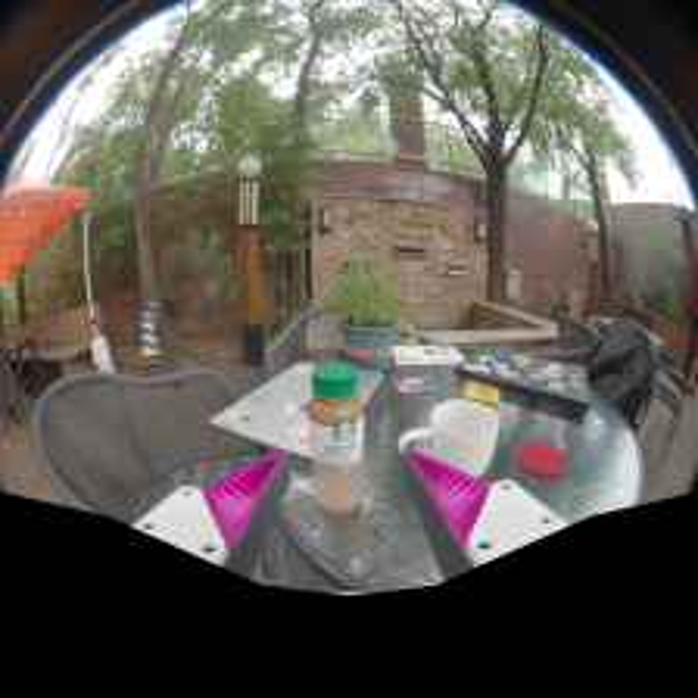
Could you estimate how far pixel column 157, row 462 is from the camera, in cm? Estimated at 59.7 centimeters.
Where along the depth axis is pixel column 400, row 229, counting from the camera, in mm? It's roughly 3325 millimeters from the lens.
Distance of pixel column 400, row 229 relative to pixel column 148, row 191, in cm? approx 324.1 centimeters
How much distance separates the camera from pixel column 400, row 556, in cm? About 20.8 centimeters from the camera.
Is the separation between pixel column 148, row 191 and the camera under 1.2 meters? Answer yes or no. No.
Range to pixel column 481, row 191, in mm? About 3280 millimeters.
